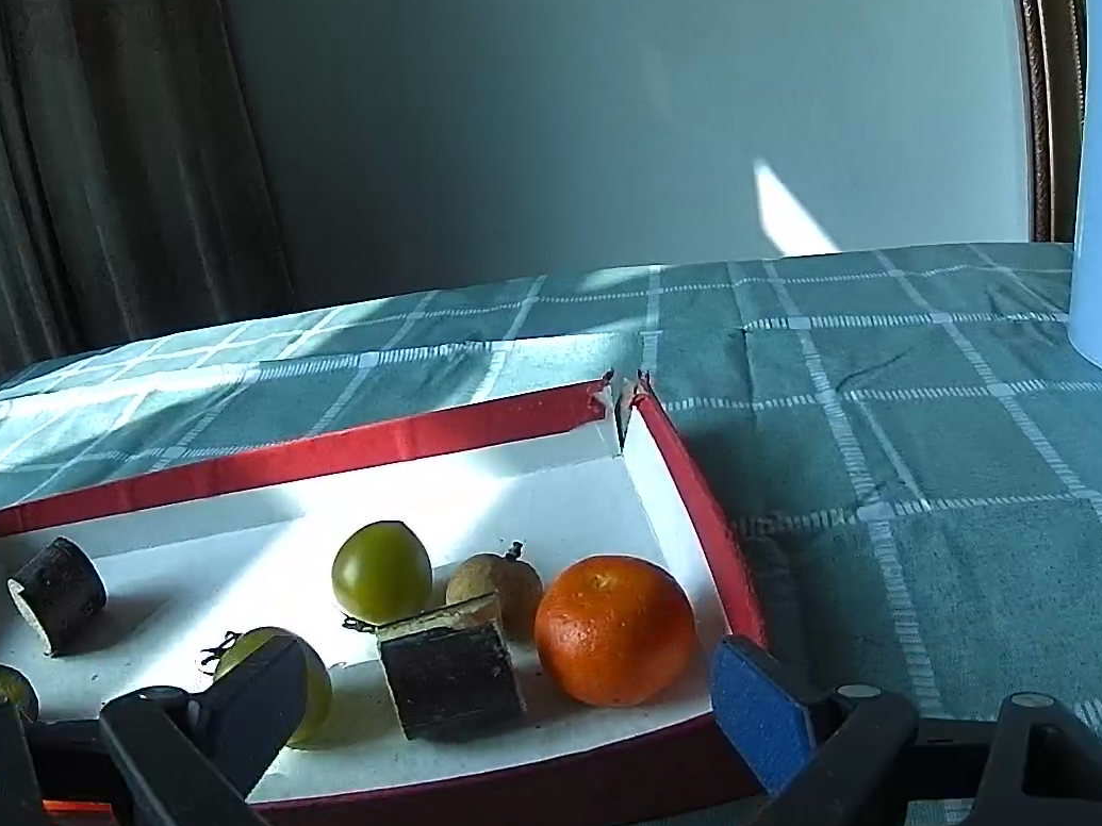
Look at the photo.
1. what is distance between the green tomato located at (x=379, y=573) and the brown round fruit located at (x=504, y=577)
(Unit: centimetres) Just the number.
4.3
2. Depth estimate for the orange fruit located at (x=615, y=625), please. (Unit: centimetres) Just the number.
20.4
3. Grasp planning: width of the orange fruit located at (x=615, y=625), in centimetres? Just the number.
4.2
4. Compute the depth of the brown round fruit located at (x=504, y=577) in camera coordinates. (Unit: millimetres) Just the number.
243
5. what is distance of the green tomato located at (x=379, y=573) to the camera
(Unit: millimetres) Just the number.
256
